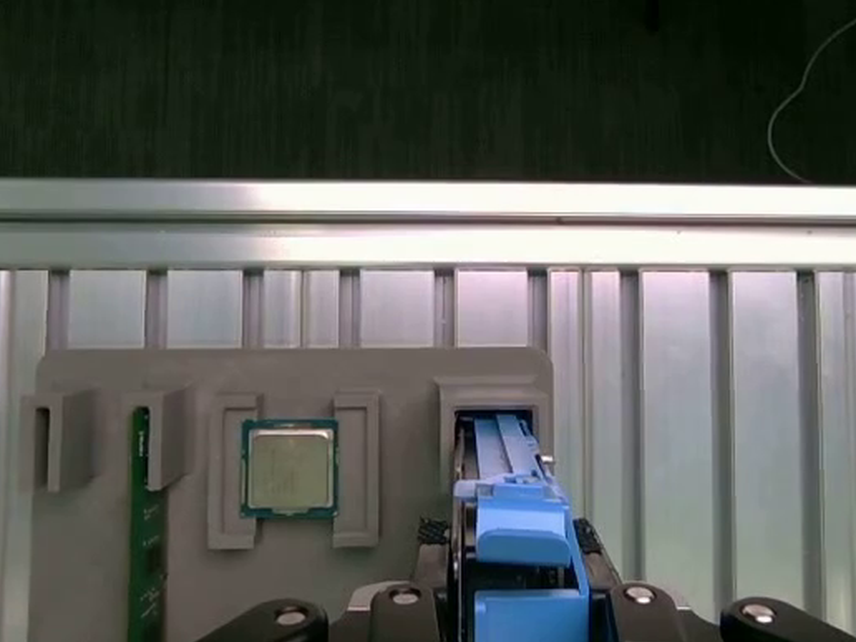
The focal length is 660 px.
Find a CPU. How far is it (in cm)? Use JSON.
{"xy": [289, 468], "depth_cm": 25.3}
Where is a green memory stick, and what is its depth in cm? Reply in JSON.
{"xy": [145, 548], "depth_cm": 24.5}
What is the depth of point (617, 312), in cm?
28.6
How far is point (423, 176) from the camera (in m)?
1.09
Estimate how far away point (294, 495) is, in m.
0.25
